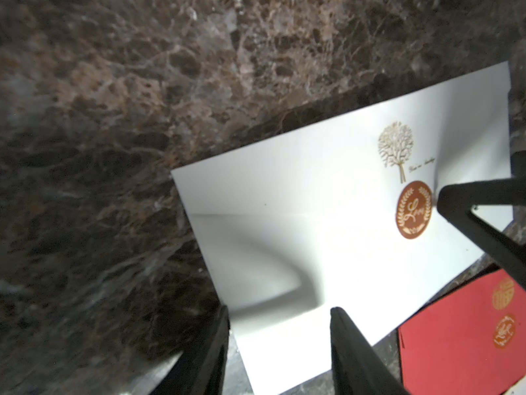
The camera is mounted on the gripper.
Query: Along the hand's own axes, what displacement gets it to the cream envelope @ (x=292, y=206)? Tell me briefly.
Result: 0.8 cm to the right, 3.7 cm up and 2.4 cm forward in the hand's frame.
